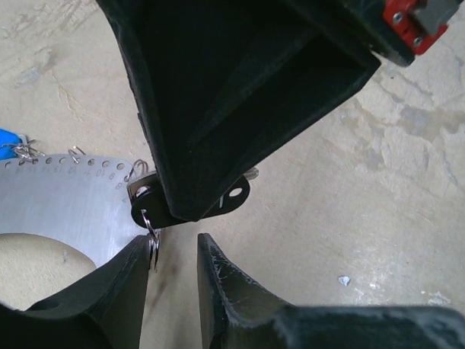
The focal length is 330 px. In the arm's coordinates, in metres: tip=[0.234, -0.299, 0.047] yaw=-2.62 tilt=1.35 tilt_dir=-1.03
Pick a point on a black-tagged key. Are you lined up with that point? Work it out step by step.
Black-tagged key: at (146, 207)
Spot straight below the gripper: (173, 241)
Gap right in the image ≈ -0.006 m
Gap up in the image ≈ 0.002 m
Image right, in the arm's axes = (cos(yaw), sin(yaw)) = (cos(-2.62), sin(-2.62)) = (-0.867, -0.498)
Image up, in the arm's axes = (-sin(yaw), cos(yaw)) = (0.498, -0.867)
Move = gap right × image right + gap up × image up = -0.006 × (-0.867, -0.498) + 0.002 × (0.498, -0.867) = (0.006, 0.001) m
New position = tip + move = (0.234, -0.299) + (0.006, 0.001) = (0.240, -0.298) m
Distance to move = √(0.006² + 0.001²) = 0.006 m
Lined up (within 0.02 m)? 0.006 < 0.02, so yes
